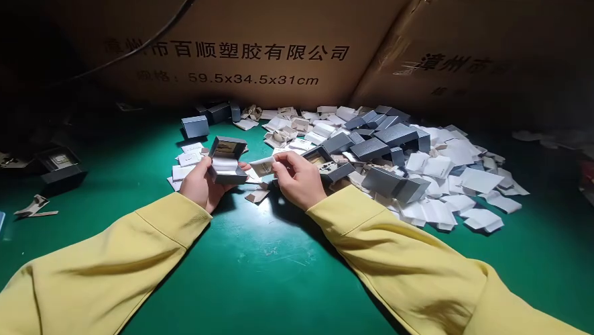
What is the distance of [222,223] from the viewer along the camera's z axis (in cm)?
31.6

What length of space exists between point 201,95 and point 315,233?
17.00 inches

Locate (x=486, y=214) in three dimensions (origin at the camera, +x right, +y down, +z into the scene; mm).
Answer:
(285, 94, 411)

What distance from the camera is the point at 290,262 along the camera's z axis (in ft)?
0.984

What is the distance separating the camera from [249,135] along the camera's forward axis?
0.453 m

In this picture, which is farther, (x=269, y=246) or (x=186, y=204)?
(x=269, y=246)

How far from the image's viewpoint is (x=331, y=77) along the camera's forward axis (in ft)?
1.554

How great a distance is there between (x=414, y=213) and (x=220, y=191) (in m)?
0.303

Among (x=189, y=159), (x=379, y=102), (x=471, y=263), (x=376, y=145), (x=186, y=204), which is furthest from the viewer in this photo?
(x=379, y=102)

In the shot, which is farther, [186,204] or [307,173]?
[307,173]

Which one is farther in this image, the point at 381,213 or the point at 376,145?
the point at 376,145

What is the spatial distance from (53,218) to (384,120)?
597 millimetres

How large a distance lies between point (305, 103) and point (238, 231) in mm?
419

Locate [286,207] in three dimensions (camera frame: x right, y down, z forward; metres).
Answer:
(-0.020, 0.086, 0.362)

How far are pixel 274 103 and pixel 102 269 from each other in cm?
49.0

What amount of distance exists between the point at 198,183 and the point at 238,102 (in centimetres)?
31.4

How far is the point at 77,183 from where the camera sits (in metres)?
0.295

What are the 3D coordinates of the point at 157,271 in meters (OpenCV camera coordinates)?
(-0.155, 0.154, 0.228)

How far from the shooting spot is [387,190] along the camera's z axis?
368mm

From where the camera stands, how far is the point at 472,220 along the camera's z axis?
15.74 inches

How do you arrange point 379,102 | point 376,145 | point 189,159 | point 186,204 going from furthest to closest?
point 379,102 → point 376,145 → point 189,159 → point 186,204

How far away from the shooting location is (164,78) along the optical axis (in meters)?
0.385

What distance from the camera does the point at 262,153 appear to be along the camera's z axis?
42.2 cm
